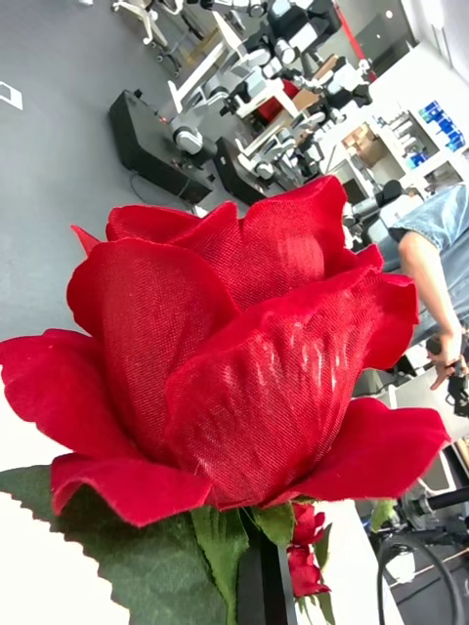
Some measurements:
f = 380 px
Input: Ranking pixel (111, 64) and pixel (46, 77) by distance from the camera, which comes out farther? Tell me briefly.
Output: Comparing pixel (46, 77) and pixel (111, 64), the more distant object is pixel (111, 64).
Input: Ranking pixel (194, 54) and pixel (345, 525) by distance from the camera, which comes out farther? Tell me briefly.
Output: Comparing pixel (345, 525) and pixel (194, 54), the more distant object is pixel (194, 54).
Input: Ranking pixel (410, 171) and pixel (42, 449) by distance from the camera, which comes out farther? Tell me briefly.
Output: Comparing pixel (42, 449) and pixel (410, 171), the more distant object is pixel (410, 171).
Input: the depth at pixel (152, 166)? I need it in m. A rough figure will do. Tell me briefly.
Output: The camera is separated from pixel (152, 166) by 2.5 m.
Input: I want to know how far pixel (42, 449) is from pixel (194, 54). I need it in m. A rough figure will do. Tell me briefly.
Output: The straight-line distance between pixel (42, 449) and pixel (194, 54) is 4.7 m.
